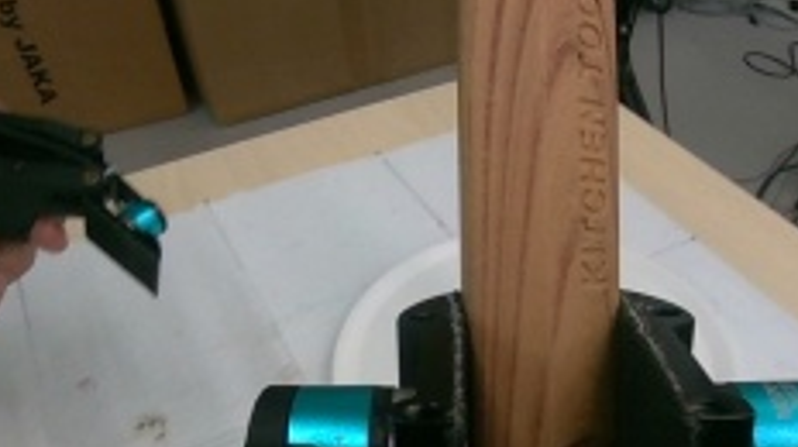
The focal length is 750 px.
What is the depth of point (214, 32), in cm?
169.7
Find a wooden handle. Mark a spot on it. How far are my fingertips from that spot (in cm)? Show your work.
Where the fingertips would meet: pixel (519, 373), depth ≈ 11.2 cm
Wooden handle: pixel (538, 42), depth ≈ 9.0 cm
Ahead = object depth − fingertip depth = 9.0 − 11.2 = -2.2 cm
Right of the fingertips ≈ 0.1 cm
Down from the fingertips ≈ -4.1 cm
Distance = √(ahead² + right² + down²) = √((-2.2)² + 0.1² + (-4.1)²) = 4.7 cm
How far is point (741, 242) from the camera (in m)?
0.49
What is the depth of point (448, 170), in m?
0.53
